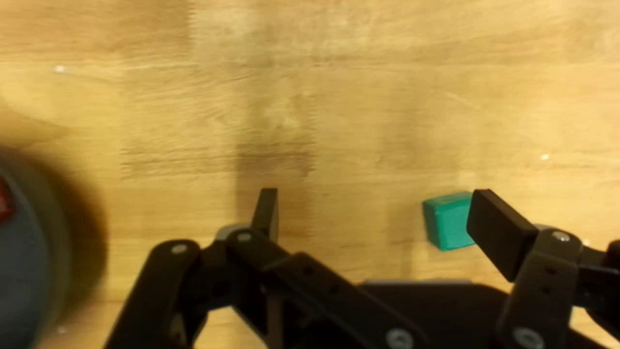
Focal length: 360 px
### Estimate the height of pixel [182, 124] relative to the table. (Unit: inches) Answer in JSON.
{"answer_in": 0.0}

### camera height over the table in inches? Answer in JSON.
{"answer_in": 10.1}

